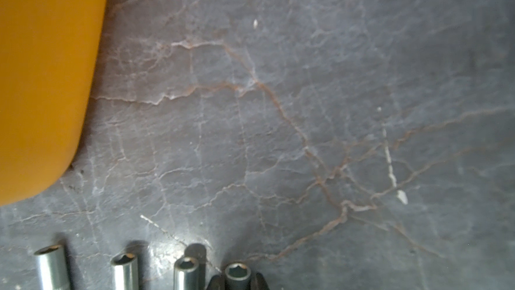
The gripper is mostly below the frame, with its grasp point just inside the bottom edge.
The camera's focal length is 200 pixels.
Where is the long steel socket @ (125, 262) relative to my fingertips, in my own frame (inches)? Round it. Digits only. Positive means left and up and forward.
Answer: [+2, +0, +0]
